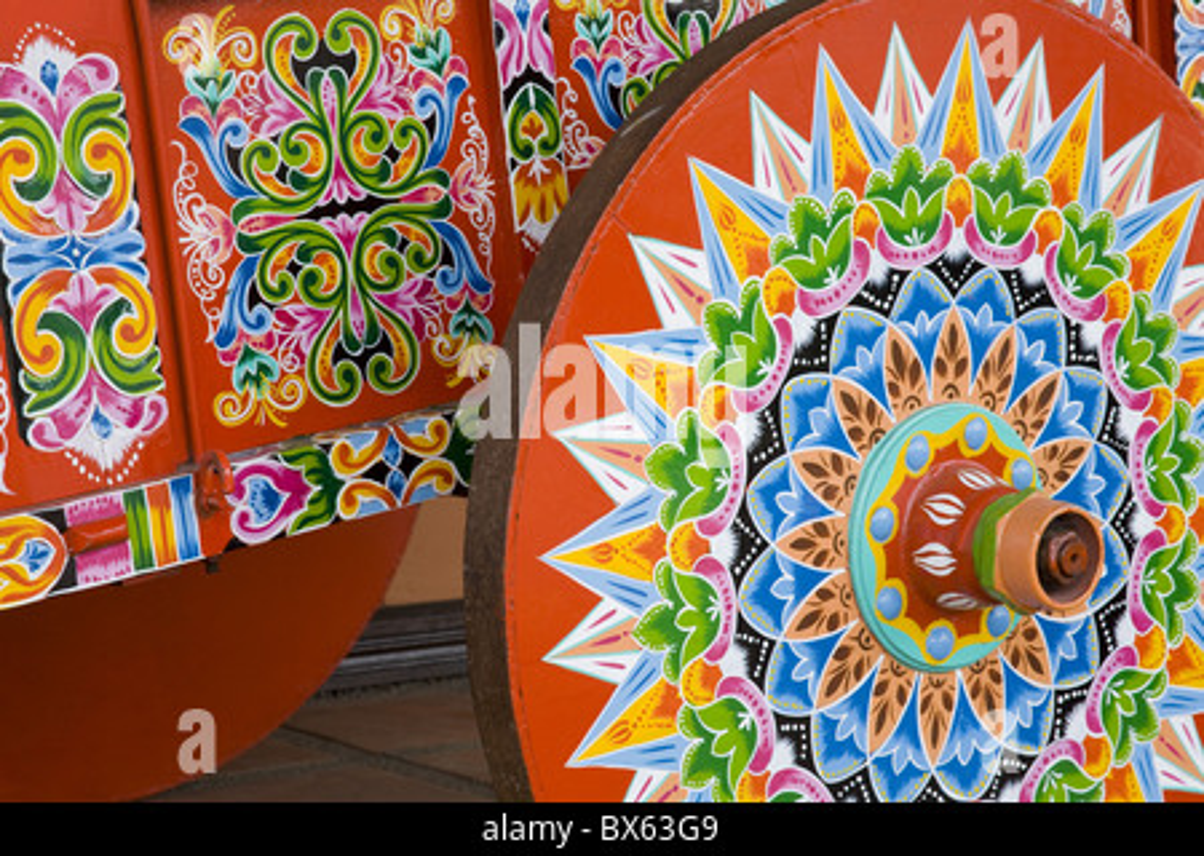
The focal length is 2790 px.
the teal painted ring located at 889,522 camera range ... 3.09 m
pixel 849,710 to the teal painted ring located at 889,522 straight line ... 0.21 m
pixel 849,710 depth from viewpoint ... 3.09 m
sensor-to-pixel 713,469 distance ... 2.98 m
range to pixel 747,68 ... 2.98 m
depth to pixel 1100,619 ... 3.32 m
